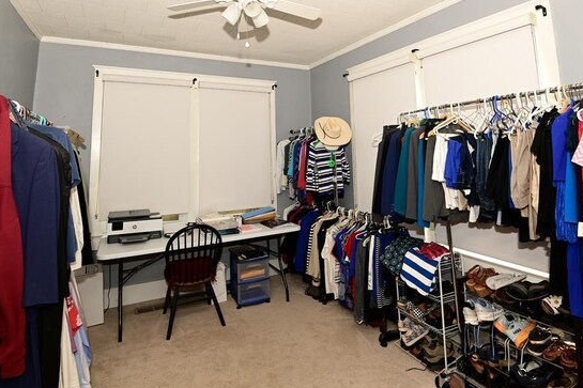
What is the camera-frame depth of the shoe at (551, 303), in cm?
172.4
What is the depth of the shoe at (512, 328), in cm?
187.7
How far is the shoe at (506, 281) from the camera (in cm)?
206.4
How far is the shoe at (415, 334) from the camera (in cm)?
247.3
